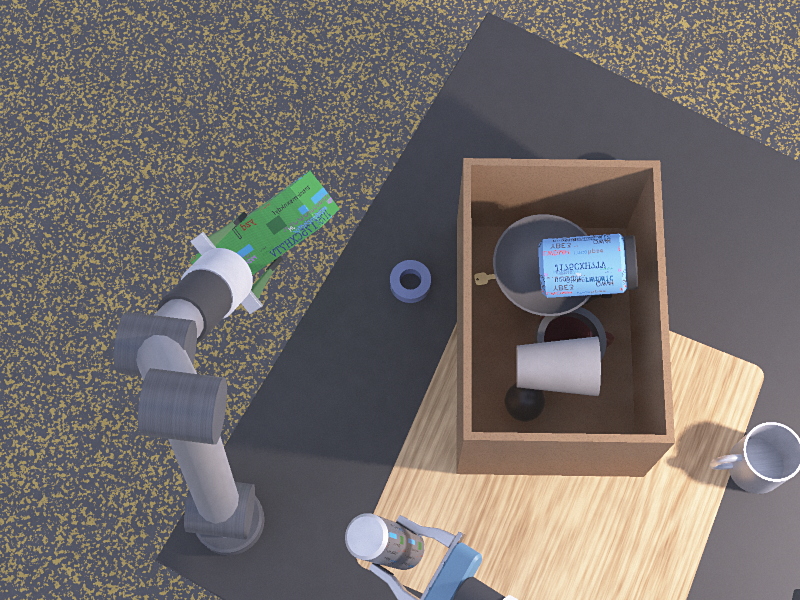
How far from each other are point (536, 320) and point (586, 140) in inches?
11.81

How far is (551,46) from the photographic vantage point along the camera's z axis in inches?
80.12

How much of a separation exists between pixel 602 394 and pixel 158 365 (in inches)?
27.89

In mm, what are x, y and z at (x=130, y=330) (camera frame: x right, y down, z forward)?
(-302, 34, 1464)

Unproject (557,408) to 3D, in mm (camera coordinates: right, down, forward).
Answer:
(222, 153, 1847)

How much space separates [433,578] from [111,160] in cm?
166.3

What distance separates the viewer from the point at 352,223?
2846mm

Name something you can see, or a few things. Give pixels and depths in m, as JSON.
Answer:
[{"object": "jar", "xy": [588, 265], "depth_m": 1.681}, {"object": "ball", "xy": [524, 403], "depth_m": 1.793}]

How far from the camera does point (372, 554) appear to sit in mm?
1482

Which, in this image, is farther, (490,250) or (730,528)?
(490,250)

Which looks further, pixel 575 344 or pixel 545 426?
pixel 545 426

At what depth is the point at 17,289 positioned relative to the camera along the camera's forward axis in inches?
110.20

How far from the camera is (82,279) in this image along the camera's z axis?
2806 millimetres

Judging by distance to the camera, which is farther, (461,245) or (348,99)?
(348,99)

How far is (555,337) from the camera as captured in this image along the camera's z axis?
187.6 centimetres

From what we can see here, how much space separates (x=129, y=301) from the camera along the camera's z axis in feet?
9.154

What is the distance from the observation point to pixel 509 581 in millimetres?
1774

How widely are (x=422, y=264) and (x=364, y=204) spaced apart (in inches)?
38.55
